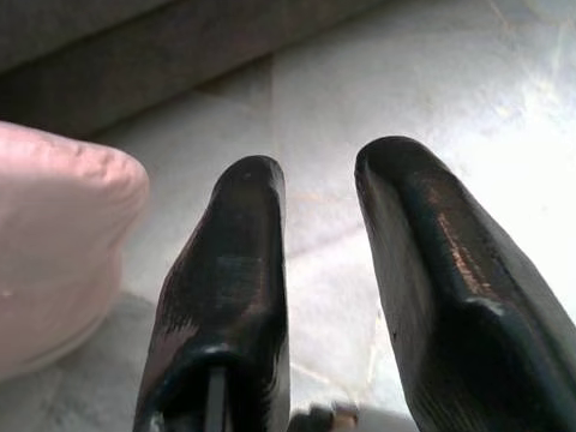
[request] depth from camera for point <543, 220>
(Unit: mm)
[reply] around 566 millimetres
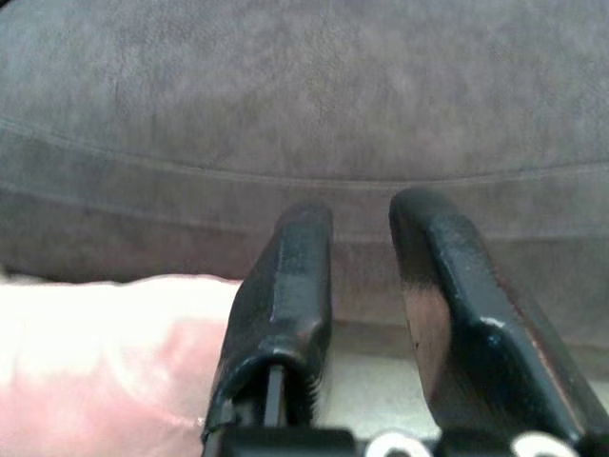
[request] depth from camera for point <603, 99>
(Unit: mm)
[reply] around 226 millimetres
